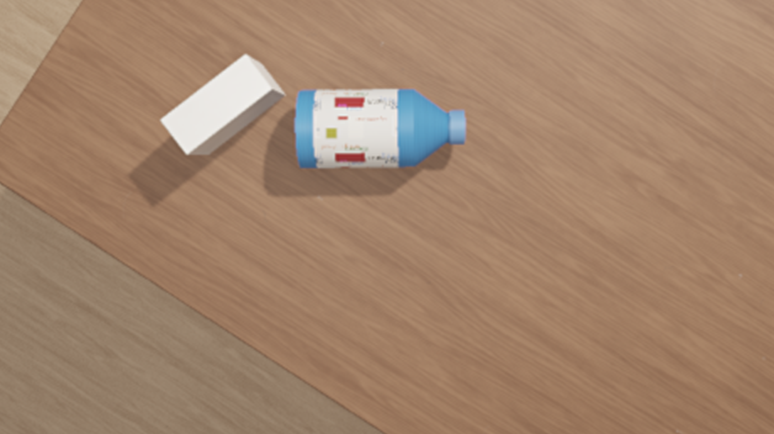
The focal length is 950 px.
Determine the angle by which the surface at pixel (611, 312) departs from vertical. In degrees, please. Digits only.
90
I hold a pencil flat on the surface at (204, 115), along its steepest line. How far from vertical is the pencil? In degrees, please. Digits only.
90
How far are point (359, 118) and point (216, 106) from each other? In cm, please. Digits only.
11.8
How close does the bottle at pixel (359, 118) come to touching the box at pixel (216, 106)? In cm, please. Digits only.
1.8
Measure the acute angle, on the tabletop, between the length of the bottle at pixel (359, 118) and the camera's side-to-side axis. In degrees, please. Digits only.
1
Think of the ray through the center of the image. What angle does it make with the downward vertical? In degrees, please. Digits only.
4
